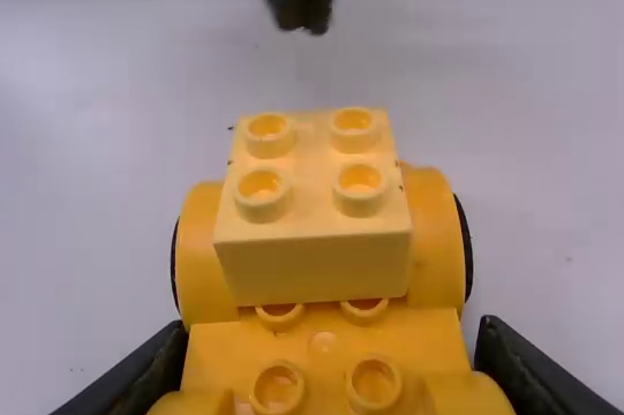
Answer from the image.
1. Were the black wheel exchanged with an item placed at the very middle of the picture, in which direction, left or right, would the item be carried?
Right.
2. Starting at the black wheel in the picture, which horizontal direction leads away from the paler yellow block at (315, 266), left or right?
Right.
